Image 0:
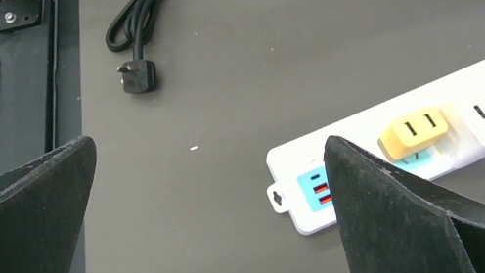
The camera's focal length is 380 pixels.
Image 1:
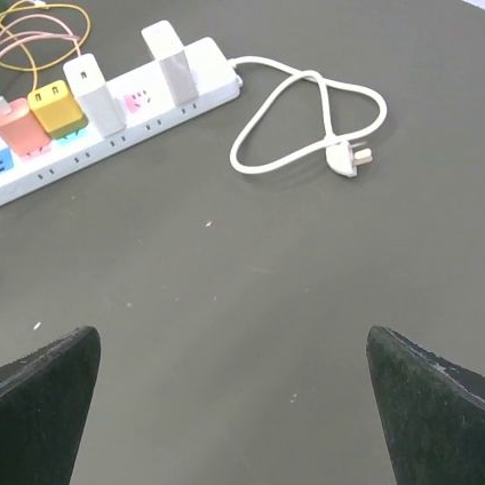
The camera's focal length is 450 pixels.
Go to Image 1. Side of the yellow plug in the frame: left.
